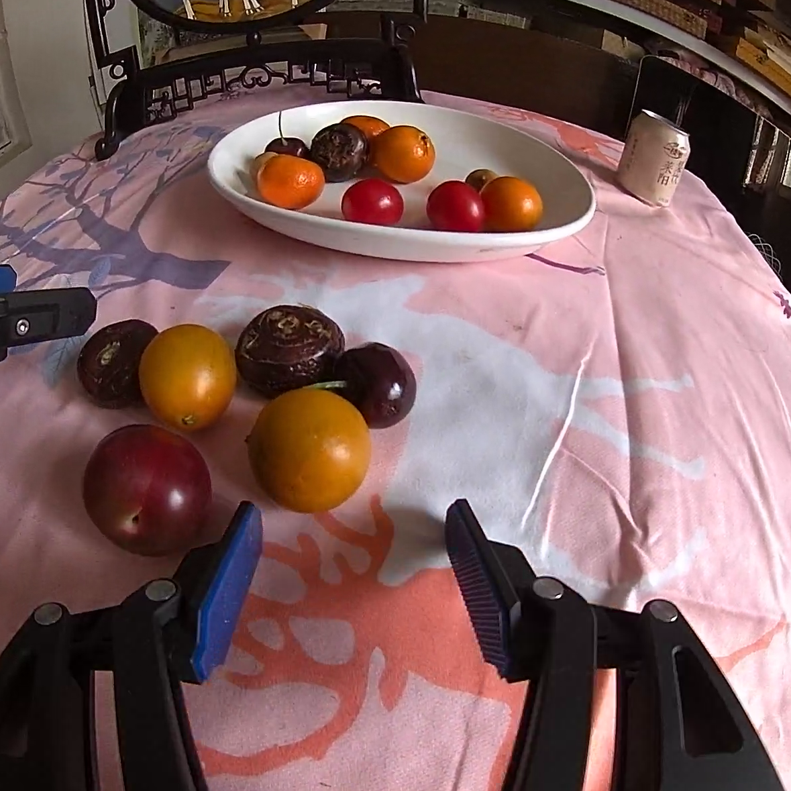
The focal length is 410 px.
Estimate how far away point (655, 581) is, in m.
0.106
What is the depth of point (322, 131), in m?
0.229
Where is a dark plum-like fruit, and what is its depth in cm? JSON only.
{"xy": [374, 377], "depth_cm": 13.4}
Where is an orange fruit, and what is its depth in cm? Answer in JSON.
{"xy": [307, 443], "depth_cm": 11.1}
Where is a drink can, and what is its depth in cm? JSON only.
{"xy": [657, 147], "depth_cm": 24.5}
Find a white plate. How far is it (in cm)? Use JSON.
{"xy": [467, 141], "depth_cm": 29.3}
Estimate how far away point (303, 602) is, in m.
0.112
